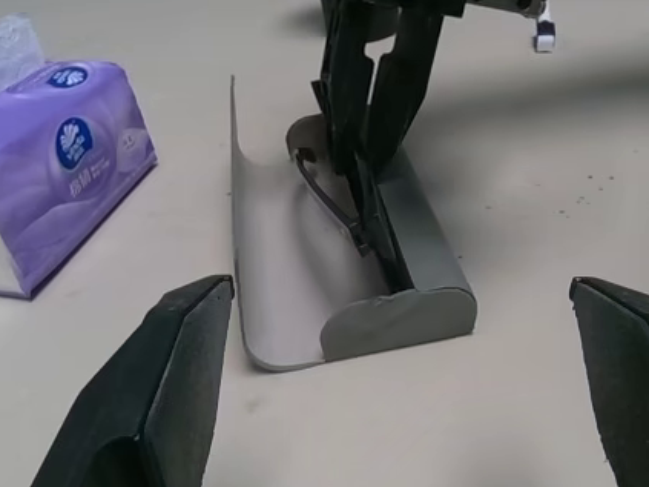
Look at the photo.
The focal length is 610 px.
sensor-to-spot at (3, 384) distance (centimetres): 24
the spot at (26, 129) vs the spot at (318, 154) nearer: spot at (26, 129)
larger camera distance the spot at (419, 223) or the spot at (602, 26): spot at (602, 26)
